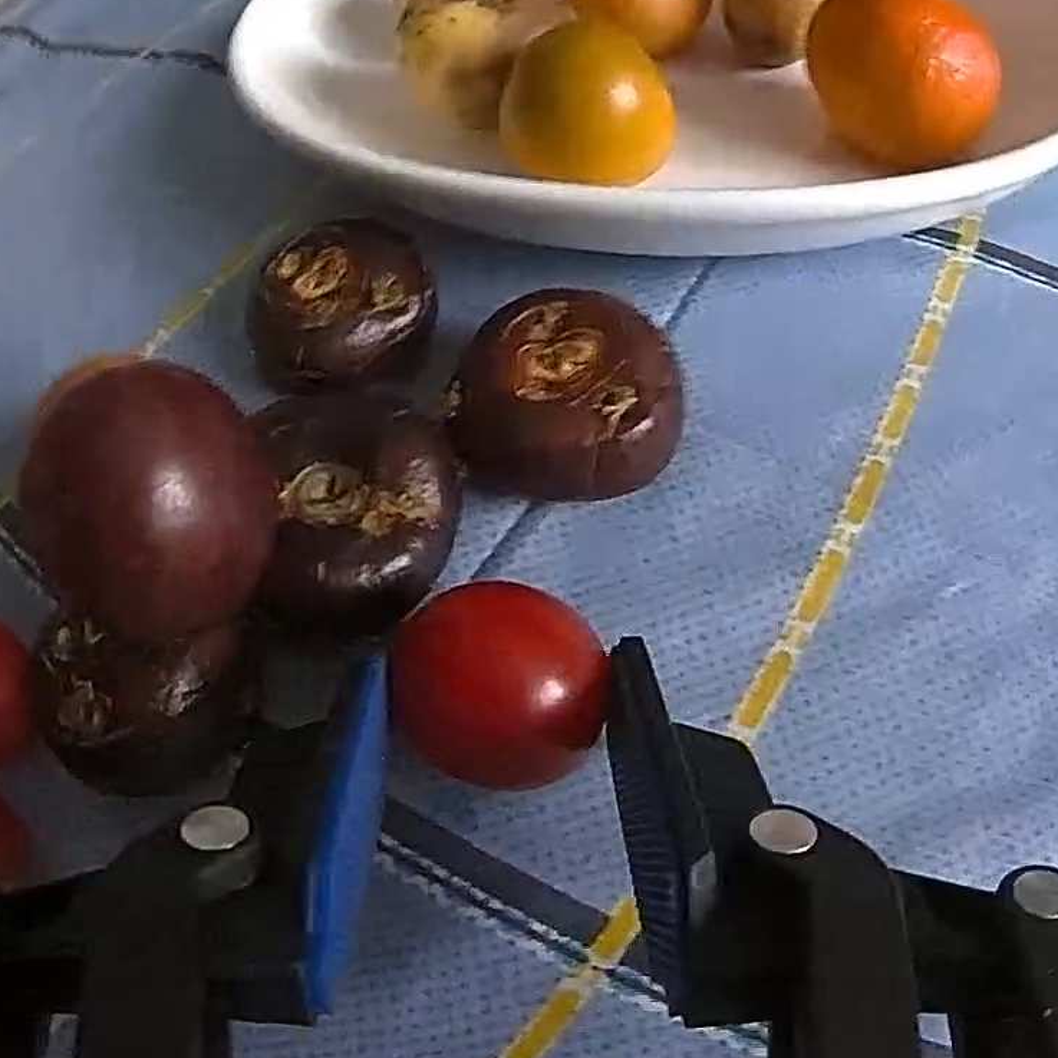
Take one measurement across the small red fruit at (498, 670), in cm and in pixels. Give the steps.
Real size ≈ 2.9 cm
Edges: (498, 580), (498, 791)
Size in pixels = 791 − 580 = 211 px
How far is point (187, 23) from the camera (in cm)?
33.5
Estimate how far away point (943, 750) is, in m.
0.118
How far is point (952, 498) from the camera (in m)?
0.144
